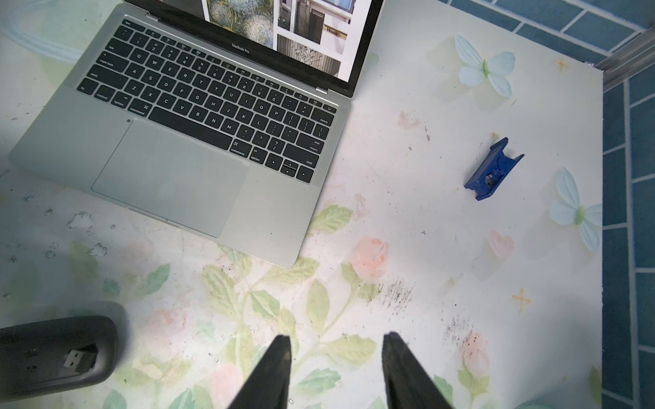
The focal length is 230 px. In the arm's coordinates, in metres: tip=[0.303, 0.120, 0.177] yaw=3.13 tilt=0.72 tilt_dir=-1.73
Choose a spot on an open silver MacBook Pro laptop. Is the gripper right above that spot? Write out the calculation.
Open silver MacBook Pro laptop: pixel (170, 177)
Where the gripper would land: (311, 298)
Error right in the image: about -0.163 m
Error up in the image: about 0.122 m
Image right, in the arm's axes = (cos(yaw), sin(yaw)) = (cos(3.13), sin(3.13)) = (-1.000, 0.012)
Image up, in the arm's axes = (-sin(yaw), cos(yaw)) = (-0.012, -1.000)
Move = error right * image right + error up * image up = -0.163 * (-1.000, 0.012) + 0.122 * (-0.012, -1.000) = (0.162, -0.124) m
Target = tip + move = (0.303, 0.120) + (0.162, -0.124) = (0.465, -0.004) m
Length of the move = sqrt(0.162^2 + (-0.124)^2) = 0.204 m
Lined up (within 0.02 m)? 0.204 >= 0.02, so no
